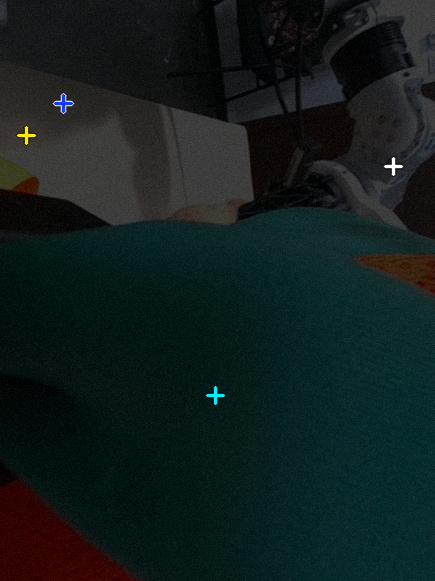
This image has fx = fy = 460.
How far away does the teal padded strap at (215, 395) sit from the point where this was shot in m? 0.05 meters
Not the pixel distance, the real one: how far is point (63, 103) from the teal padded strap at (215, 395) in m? 0.37 meters
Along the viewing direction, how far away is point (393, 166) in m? 0.35 meters
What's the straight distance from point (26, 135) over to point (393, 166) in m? 0.28 meters
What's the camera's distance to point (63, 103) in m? 0.36 meters
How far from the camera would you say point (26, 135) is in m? 0.33 meters
